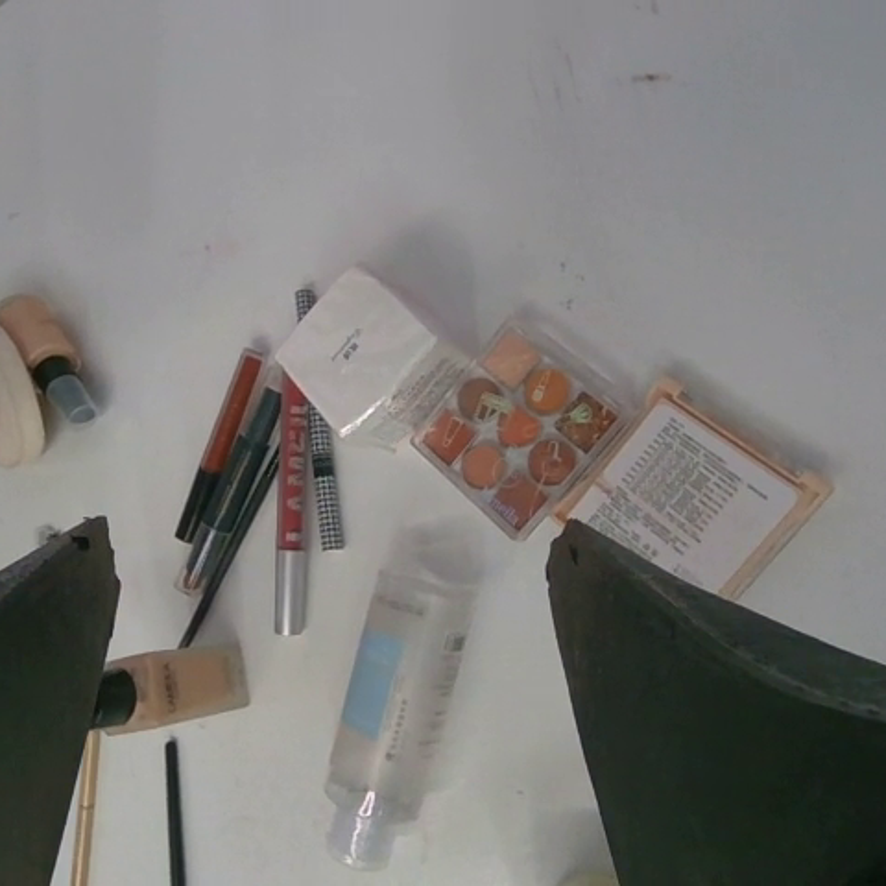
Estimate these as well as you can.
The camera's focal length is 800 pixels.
**Question:** With a left-right mirroring error, which side of the gripper would the tan foundation bottle at pixel x=168, y=687 show up on in the camera image, right or left? Format: JSON
**Answer:** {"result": "right"}

**Question:** From the camera's view, which way, right or left, would the reddish-pan palette need to slide to meet the gripper? Format: JSON
**Answer:** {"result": "left"}

**Question:** Imagine looking back at the camera from the far side of the scene. Would the tan foundation bottle at pixel x=168, y=687 be on your left or right compared to the reddish-pan palette? Format: JSON
**Answer:** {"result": "right"}

**Question:** If detections are sorted by top-left-origin y in descending order, which comes first, the reddish-pan palette or the tan foundation bottle at pixel x=168, y=687? Format: JSON
**Answer:** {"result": "the tan foundation bottle"}

**Question:** For a loop over y counting down from height-1 in top-left-origin pixel coordinates, which is reached first, the reddish-pan palette or the tan foundation bottle at pixel x=168, y=687? Format: JSON
**Answer:** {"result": "the tan foundation bottle"}

